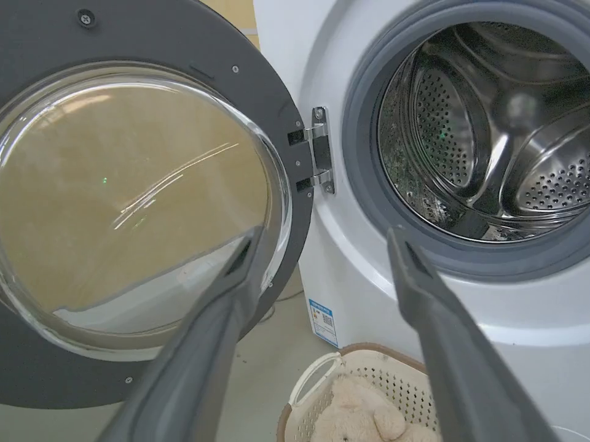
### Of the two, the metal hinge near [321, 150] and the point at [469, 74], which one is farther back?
That's the point at [469, 74].

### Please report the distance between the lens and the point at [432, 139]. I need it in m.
Its depth is about 0.737 meters.

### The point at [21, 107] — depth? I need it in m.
Roughly 0.308 meters.

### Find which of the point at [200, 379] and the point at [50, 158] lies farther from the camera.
Looks like the point at [50, 158].

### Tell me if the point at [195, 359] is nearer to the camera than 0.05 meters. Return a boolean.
false

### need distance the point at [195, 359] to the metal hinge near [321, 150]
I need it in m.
Close to 0.439 meters.

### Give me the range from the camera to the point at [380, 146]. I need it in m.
That's 0.484 meters.

